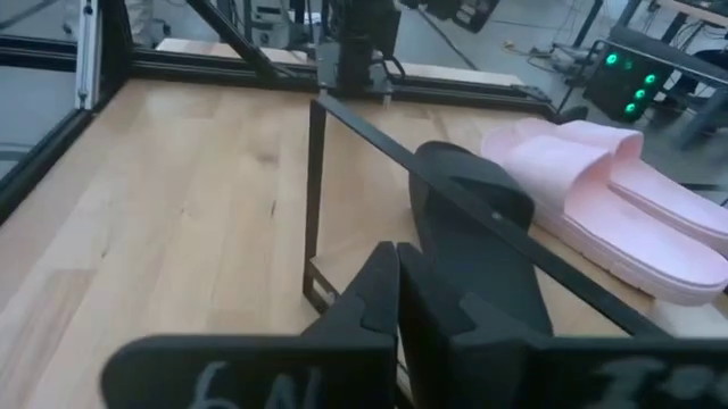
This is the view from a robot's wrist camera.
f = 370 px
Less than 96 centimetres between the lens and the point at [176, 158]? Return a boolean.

True

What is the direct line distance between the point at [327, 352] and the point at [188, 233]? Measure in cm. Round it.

35 centimetres

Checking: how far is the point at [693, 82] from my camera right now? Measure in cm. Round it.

296 centimetres

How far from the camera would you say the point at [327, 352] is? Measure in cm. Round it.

4 centimetres

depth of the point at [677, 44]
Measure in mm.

3051 millimetres

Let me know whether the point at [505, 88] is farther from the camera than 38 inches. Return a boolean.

False

